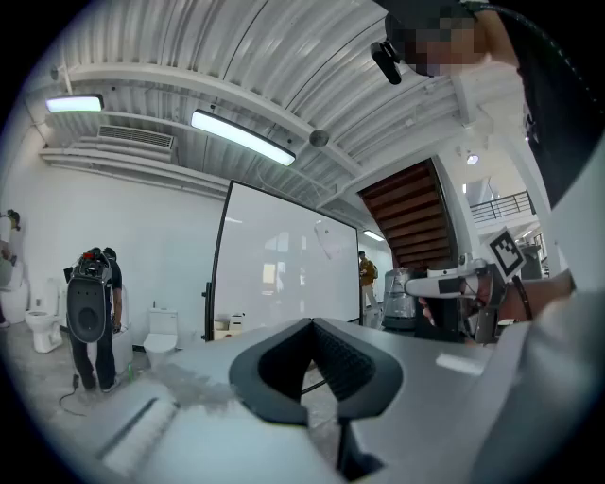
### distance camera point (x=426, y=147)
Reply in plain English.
Point (x=426, y=147) has a depth from the camera of 1.21 m.

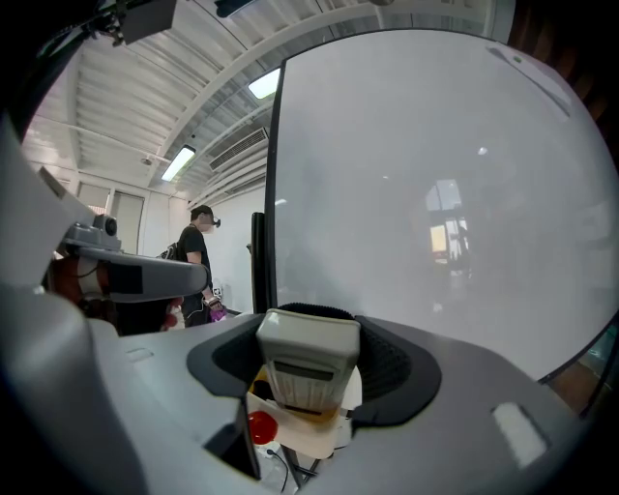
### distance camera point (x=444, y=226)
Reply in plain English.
Point (x=444, y=226) has a depth from the camera of 0.13 m.

